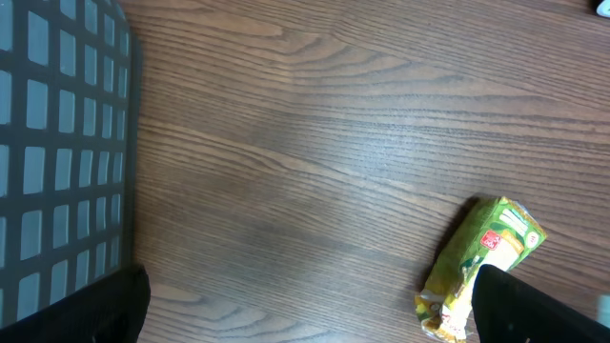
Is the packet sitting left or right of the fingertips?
right
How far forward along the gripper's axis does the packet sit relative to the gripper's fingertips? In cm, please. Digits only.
14.4
